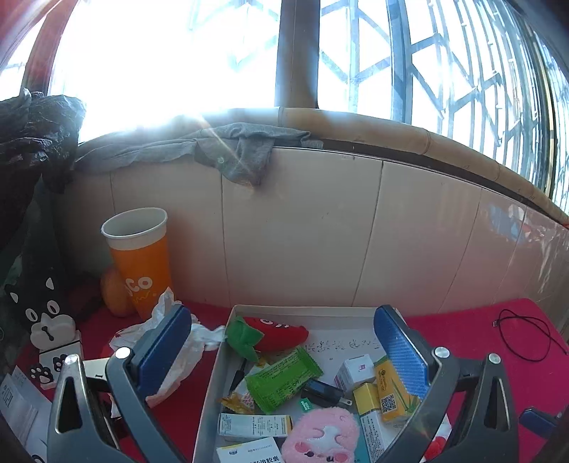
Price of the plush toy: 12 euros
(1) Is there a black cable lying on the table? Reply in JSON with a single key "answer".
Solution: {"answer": "yes"}
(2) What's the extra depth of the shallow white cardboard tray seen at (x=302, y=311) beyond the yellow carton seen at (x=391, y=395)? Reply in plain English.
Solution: The front-to-back separation from the yellow carton seen at (x=391, y=395) back to the shallow white cardboard tray seen at (x=302, y=311) is 15.1 cm.
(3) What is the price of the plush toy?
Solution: 12 euros
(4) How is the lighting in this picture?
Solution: Strong sunlight from behind the windows overexposes the upper part of the picture.
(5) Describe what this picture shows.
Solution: A two-fingered gripper is held over a white tray of assorted small items on a red surface, with a paper cup nearby and bright windows behind.
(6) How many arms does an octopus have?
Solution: Eight arms
